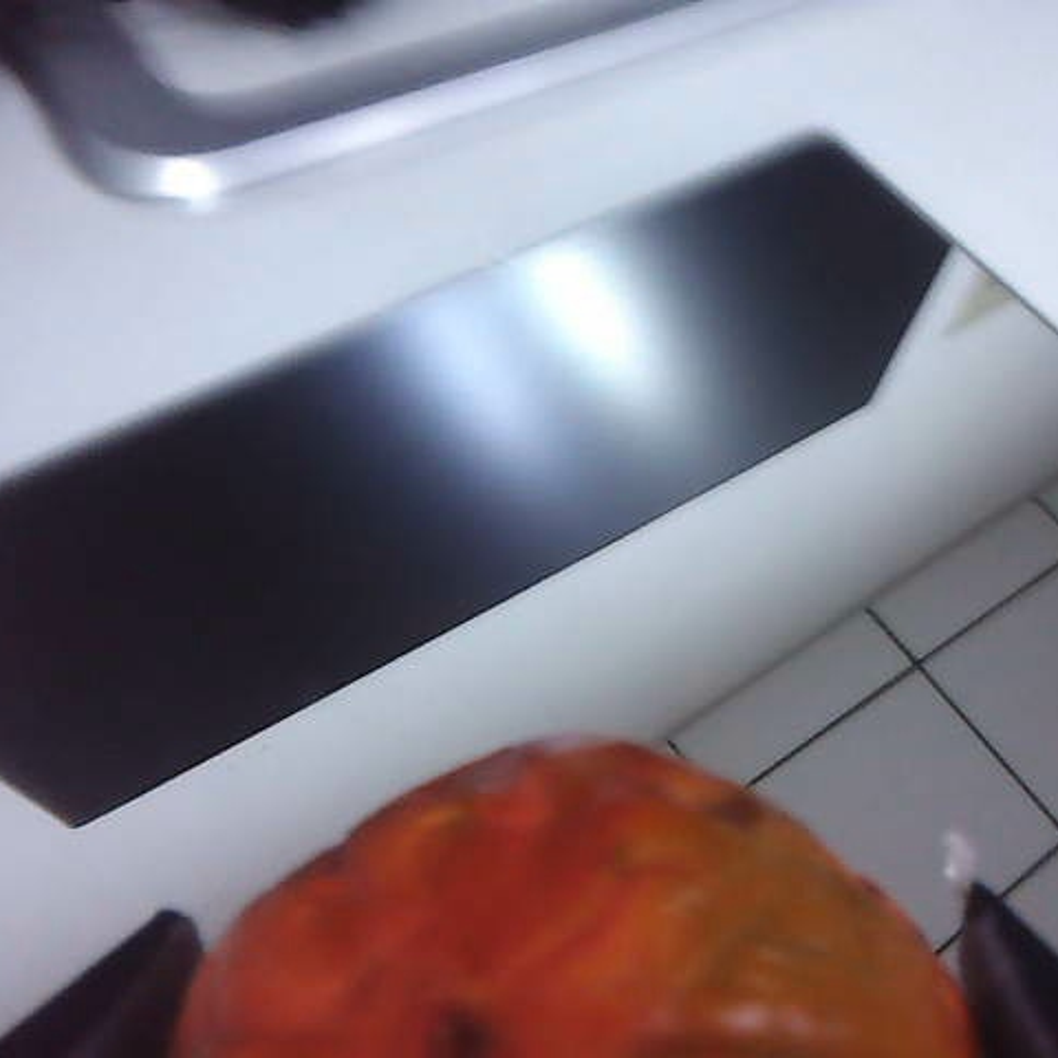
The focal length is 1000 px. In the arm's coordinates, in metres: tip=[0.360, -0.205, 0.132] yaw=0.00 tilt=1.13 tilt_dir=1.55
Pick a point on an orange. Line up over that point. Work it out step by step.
Orange: at (574, 913)
Going straight down, the gripper lands at: (571, 932)
Offset right in the image ≈ 0.001 m
Offset up in the image ≈ -0.004 m
Image right, in the arm's axes = (cos(yaw), sin(yaw)) = (cos(0.00), sin(0.00)) = (1.000, 0.000)
Image up, in the arm's axes = (-sin(yaw), cos(yaw)) = (0.000, 1.000)
Move = offset right × image right + offset up × image up = 0.001 × (1.000, 0.000) + (-0.004) × (0.000, 1.000) = (0.001, -0.004) m
Target = tip + move = (0.360, -0.205) + (0.001, -0.004) = (0.361, -0.209) m
Distance to move = √(0.001² + (-0.004)²) = 0.004 m
Lined up already (within 0.02 m)? 0.004 < 0.02, so yes
